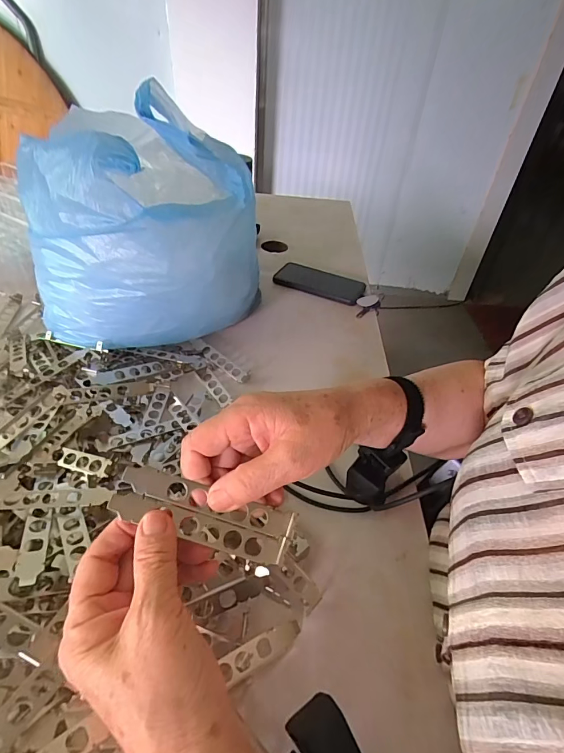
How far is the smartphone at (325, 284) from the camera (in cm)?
73.3
